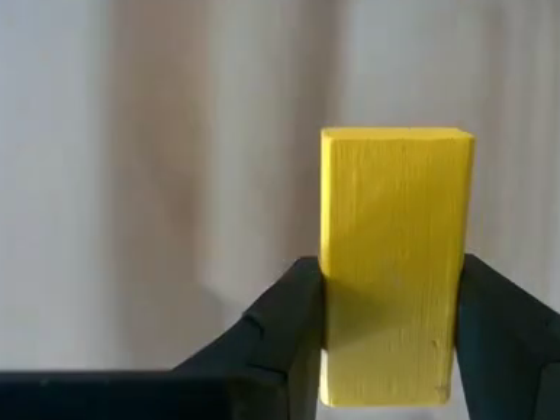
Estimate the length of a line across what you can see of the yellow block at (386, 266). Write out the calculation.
Actual span ≈ 2.7 cm
Edges: (321, 265), (460, 268)
Span in pixels = √((460 − 321)² + (268 − 265)²) = 139 px
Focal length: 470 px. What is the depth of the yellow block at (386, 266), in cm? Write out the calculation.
Depth = focal length × actual span ÷ span in pixels = 470 × 2.7 ÷ 139 = 9.1 cm
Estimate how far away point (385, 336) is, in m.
0.10
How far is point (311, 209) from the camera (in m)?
0.17
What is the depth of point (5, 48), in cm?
16.4
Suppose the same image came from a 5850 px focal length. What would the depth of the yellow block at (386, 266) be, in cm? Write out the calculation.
Depth = focal length × actual span ÷ span in pixels = 5850 × 2.7 ÷ 139 = 113.6 cm
